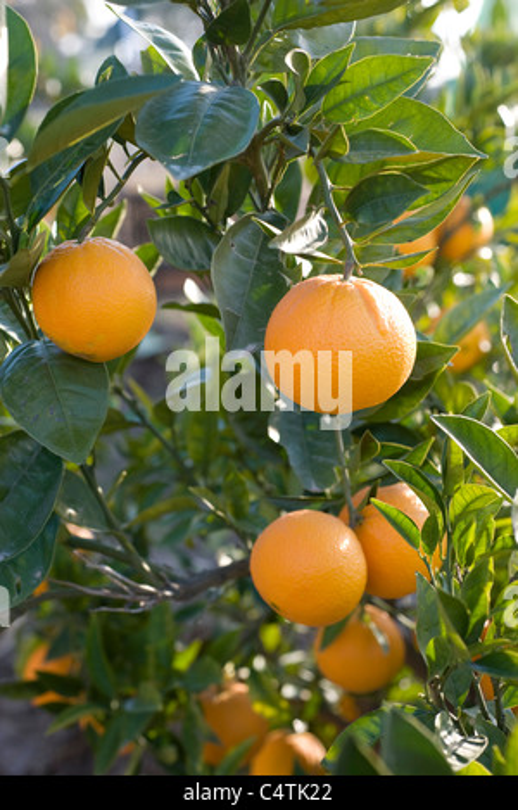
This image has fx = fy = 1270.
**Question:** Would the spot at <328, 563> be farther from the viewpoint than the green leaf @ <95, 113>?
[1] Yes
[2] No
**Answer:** [1] Yes

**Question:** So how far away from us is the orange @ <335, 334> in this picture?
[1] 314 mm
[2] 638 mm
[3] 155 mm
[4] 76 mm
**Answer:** [2] 638 mm

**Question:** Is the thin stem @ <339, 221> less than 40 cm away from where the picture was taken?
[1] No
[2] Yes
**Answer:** [1] No

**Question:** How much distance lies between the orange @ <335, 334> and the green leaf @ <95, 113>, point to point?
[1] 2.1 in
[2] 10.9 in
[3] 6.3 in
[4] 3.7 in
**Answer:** [3] 6.3 in

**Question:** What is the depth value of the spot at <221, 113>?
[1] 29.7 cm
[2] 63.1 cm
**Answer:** [2] 63.1 cm

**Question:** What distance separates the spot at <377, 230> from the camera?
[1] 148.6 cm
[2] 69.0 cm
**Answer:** [2] 69.0 cm

